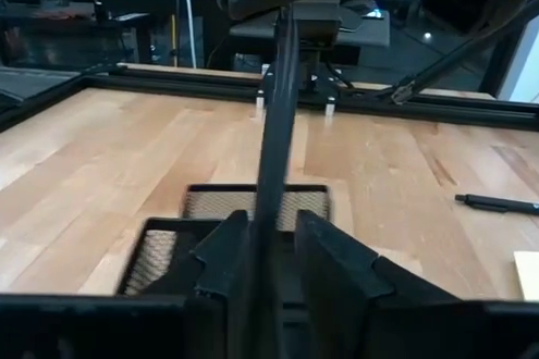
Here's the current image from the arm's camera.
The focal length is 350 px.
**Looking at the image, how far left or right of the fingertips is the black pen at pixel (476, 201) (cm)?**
Right 22.4cm

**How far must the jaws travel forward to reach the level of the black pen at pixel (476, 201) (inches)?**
Around 8.3in

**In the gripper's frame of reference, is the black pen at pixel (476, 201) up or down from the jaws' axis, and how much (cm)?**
Down 9.2cm

